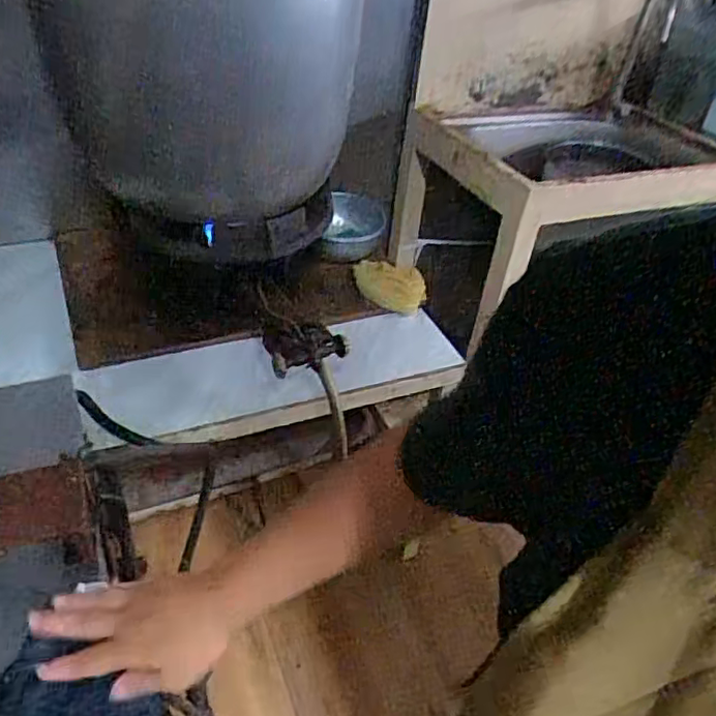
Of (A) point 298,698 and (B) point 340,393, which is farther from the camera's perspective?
(A) point 298,698

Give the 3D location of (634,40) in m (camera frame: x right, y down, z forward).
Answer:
(0.694, -0.795, 1.581)

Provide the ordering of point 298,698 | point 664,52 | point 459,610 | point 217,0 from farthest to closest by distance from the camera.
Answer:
1. point 664,52
2. point 298,698
3. point 459,610
4. point 217,0

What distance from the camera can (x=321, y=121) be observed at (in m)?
1.199

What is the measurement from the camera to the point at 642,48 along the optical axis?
62.12 inches

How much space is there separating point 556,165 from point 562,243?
589 mm

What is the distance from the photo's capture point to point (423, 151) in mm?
1575

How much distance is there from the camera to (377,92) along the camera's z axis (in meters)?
1.294

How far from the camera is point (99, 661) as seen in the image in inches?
19.16

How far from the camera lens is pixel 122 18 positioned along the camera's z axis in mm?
807

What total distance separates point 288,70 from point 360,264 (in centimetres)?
43.0

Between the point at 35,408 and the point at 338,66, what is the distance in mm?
730

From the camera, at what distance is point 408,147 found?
4.999ft

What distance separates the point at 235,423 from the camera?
3.323 ft

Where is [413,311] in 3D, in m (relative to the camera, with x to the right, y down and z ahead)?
(0.113, -0.094, 1.290)

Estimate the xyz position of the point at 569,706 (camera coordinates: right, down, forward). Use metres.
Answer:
(0.080, 0.131, 0.237)

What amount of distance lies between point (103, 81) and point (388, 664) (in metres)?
0.992

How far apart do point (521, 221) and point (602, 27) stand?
0.739 m

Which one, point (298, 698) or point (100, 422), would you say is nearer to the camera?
point (100, 422)

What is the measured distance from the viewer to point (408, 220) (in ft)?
5.515

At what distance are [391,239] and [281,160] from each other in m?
0.476

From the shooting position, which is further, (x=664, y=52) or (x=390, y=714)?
(x=664, y=52)

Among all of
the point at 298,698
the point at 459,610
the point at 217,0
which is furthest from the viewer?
the point at 298,698
